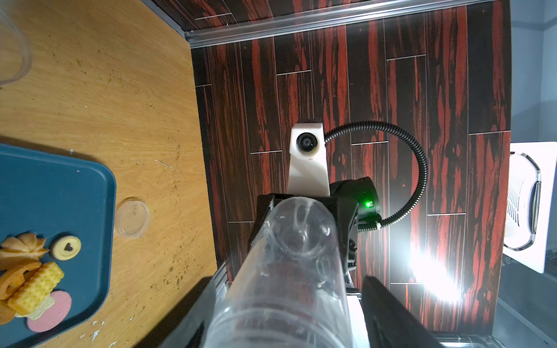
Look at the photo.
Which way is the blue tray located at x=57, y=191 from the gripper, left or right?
Left
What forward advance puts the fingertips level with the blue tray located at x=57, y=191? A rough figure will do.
17 cm
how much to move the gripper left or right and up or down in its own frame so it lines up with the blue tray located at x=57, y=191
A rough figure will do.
Left by 31 cm, down by 5 cm
